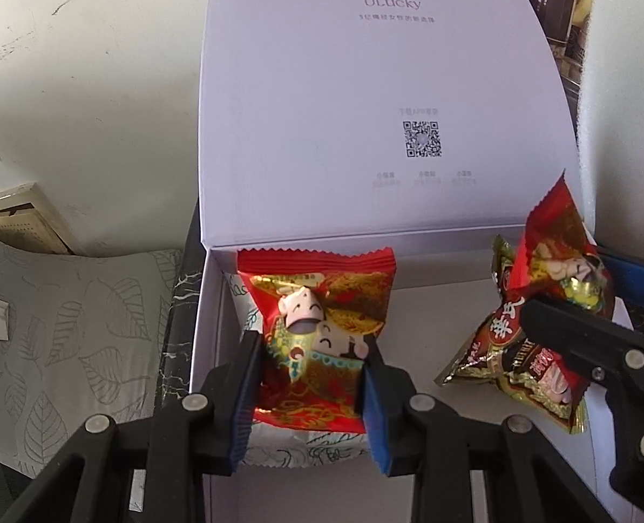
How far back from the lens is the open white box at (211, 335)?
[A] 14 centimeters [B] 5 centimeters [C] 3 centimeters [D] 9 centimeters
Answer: [A] 14 centimeters
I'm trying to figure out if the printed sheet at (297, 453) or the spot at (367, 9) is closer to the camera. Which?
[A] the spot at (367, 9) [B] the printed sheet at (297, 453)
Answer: [B] the printed sheet at (297, 453)
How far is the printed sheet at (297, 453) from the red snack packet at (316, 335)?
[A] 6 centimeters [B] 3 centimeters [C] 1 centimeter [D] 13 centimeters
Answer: [A] 6 centimeters
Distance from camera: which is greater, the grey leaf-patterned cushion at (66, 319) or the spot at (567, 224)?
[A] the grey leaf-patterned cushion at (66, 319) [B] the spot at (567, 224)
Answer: [A] the grey leaf-patterned cushion at (66, 319)
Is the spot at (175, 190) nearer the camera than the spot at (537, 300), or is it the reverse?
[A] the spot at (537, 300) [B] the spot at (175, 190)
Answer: [A] the spot at (537, 300)
